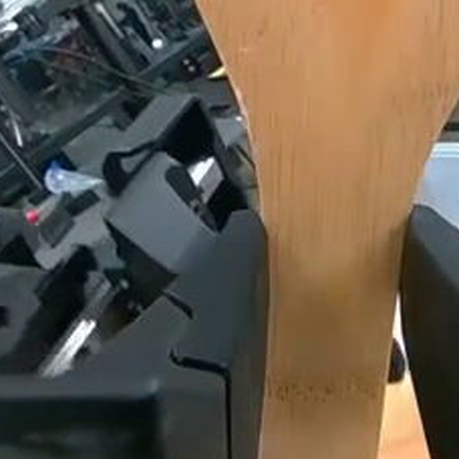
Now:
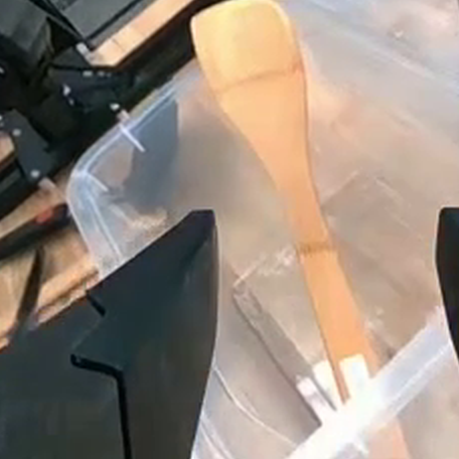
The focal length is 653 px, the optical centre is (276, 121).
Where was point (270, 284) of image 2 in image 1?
out of view
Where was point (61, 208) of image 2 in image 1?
out of view
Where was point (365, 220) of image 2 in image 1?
out of view
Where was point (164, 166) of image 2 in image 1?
out of view
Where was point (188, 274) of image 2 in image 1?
on the gripper
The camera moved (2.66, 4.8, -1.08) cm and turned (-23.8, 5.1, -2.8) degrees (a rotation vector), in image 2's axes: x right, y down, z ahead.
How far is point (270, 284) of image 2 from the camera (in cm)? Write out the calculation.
Match in image 1: out of view, so can't triangulate
Depth by eye ≈ 46.5 cm
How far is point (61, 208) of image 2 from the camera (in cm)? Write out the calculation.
Match in image 1: out of view, so can't triangulate
Depth by eye ≈ 62.4 cm
